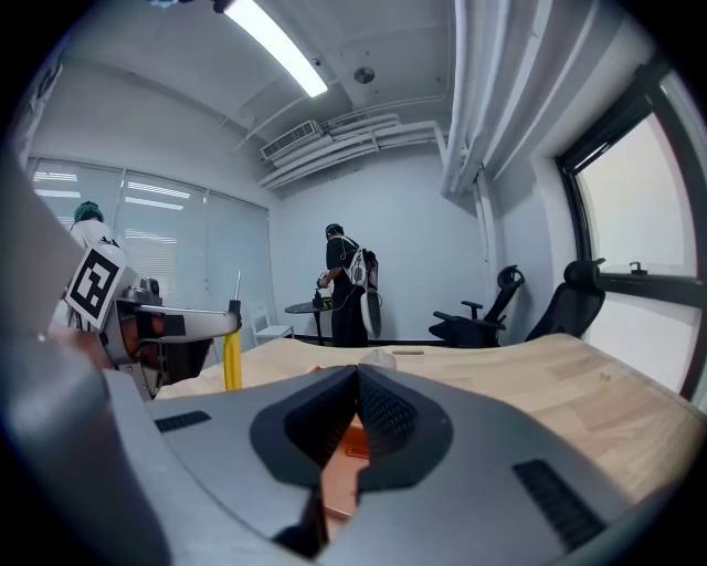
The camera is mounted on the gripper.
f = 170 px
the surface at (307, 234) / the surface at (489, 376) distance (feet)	9
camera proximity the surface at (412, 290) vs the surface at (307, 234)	surface at (412, 290)
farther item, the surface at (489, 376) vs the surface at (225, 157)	surface at (225, 157)
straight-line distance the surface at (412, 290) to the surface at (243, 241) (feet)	8
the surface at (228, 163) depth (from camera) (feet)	6
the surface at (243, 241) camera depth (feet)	7
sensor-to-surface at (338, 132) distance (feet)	6
